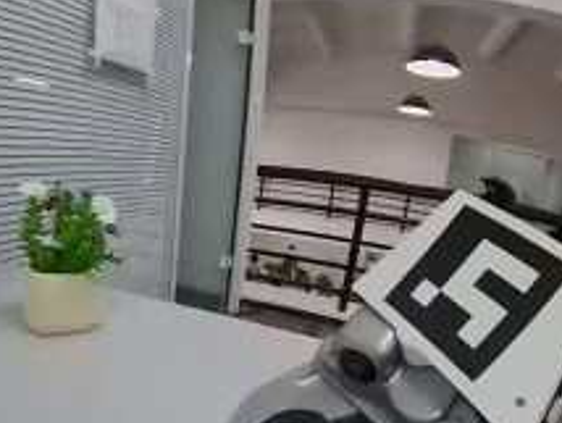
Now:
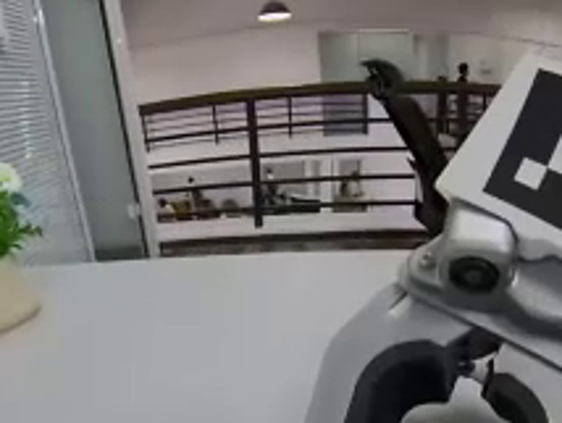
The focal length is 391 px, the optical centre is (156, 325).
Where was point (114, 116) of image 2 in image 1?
[232, 170]
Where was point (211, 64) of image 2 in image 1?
[343, 141]
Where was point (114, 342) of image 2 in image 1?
[150, 375]
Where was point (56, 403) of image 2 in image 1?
[83, 407]
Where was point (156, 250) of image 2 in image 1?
[235, 305]
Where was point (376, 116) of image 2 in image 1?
hidden
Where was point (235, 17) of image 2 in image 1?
[376, 101]
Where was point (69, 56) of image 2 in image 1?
[207, 102]
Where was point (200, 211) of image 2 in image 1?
[291, 280]
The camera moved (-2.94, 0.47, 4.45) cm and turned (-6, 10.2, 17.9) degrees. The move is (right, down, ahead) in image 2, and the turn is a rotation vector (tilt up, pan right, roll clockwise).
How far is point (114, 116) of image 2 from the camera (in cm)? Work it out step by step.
Same point in image 1: (232, 170)
Lens distortion: too large to triangulate
Depth by eye ≈ 225.1 cm
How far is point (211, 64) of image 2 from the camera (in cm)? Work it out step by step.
Same point in image 1: (343, 141)
Lens distortion: too large to triangulate
Depth by eye ≈ 375.1 cm
